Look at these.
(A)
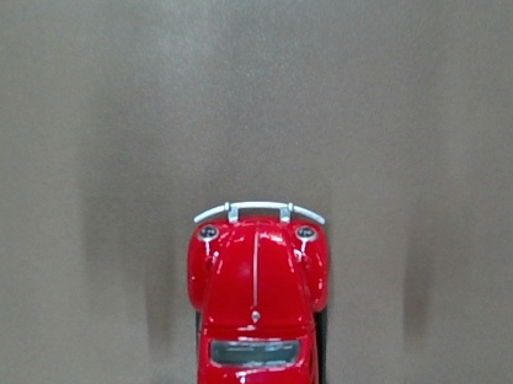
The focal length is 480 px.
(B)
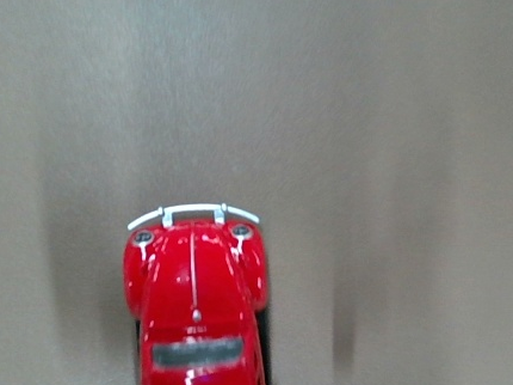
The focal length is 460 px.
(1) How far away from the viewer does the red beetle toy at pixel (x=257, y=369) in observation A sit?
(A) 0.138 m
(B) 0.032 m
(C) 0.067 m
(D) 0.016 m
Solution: (A)
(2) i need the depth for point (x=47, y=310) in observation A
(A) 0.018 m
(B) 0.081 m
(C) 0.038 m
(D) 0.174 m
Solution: (D)
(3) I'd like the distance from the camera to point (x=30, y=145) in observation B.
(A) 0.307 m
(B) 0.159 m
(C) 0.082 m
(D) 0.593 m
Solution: (B)
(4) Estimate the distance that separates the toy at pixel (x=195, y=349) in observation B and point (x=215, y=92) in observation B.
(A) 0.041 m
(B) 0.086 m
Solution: (B)
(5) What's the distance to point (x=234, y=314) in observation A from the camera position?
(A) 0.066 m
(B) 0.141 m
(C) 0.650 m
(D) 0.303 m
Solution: (B)
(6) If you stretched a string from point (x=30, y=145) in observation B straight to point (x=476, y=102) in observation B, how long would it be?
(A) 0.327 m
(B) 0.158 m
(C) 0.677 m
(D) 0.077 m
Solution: (B)
